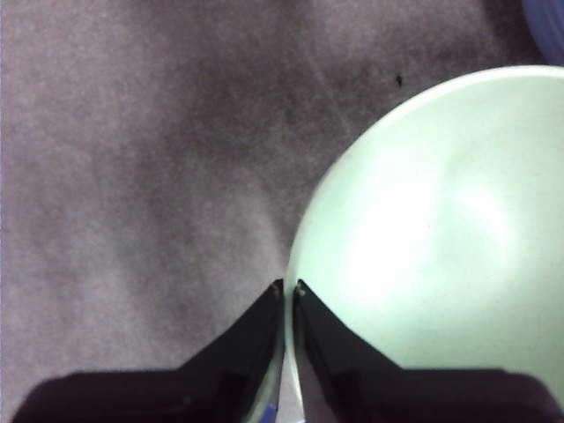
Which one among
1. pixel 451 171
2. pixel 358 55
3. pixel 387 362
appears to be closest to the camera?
pixel 387 362

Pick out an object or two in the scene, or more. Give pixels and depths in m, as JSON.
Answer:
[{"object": "green bowl", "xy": [441, 238], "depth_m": 0.171}]

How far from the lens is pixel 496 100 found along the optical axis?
12.8cm

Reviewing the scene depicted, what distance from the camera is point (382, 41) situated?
0.592 ft

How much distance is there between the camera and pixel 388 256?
0.17 m

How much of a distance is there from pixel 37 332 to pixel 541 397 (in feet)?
0.65

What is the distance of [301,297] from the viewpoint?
115mm

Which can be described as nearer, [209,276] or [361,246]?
[361,246]

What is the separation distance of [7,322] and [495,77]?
21.6 cm

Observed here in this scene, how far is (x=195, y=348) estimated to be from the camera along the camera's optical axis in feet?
0.62

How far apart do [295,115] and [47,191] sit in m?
0.12

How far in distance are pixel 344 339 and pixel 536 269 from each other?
0.377ft

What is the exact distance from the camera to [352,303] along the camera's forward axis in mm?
156

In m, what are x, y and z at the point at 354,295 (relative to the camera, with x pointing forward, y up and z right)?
(0.157, -0.033, 0.026)

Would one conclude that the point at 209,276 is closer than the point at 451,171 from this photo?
No

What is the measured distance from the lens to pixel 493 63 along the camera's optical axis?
184mm

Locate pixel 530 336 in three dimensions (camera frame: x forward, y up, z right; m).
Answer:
(0.161, -0.050, 0.097)

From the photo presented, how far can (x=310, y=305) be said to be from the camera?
0.11 meters
